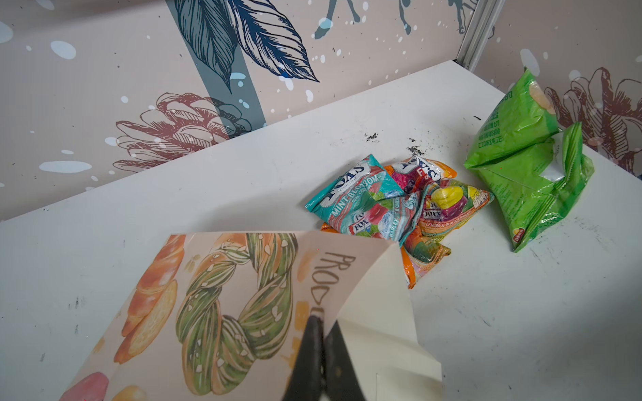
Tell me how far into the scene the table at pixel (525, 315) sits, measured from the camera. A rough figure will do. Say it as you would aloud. twenty-nine centimetres
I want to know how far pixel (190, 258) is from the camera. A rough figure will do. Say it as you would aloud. eighteen centimetres
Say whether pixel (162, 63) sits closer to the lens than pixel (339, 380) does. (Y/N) N
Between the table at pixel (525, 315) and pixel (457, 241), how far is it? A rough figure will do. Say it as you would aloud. eleven centimetres
